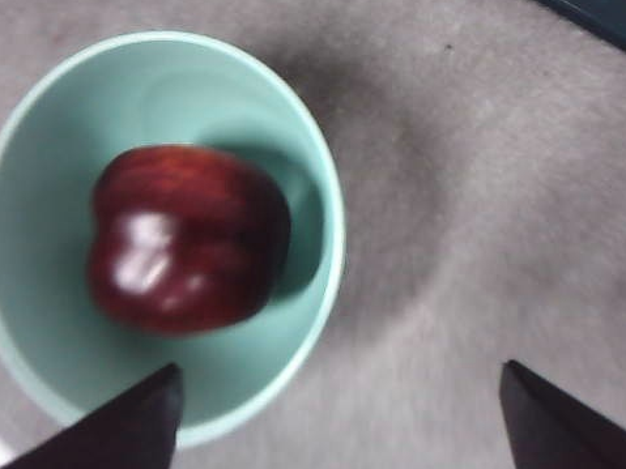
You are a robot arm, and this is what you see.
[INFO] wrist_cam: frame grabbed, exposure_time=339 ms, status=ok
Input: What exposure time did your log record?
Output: 339 ms
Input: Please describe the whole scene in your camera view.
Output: A shiny, dark red fruit-like object sits inside a pale green bowl on the left. The bowl rests on a soft-looking greyish-brown surface, with open space to its right. The tips of two dark gripper fingers show at the bottom, and the edge of something dark is in the top right corner.
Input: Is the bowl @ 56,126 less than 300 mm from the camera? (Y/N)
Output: Y
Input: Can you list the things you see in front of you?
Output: I see a mint-green bowl, a shiny dark red fruit, a greyish-brown surface, my dark gripper fingers and part of a dark object in the corner.
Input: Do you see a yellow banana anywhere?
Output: No, there is no yellow banana in view.
